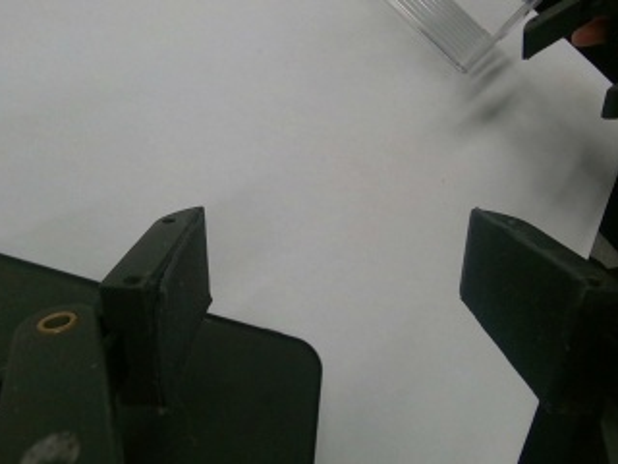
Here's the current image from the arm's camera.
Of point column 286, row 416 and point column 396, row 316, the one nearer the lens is point column 286, row 416.
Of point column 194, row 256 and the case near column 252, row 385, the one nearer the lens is point column 194, row 256.
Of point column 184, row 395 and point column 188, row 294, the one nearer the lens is point column 188, row 294.
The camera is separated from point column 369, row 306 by 8 in.
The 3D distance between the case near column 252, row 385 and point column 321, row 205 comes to 4 in.
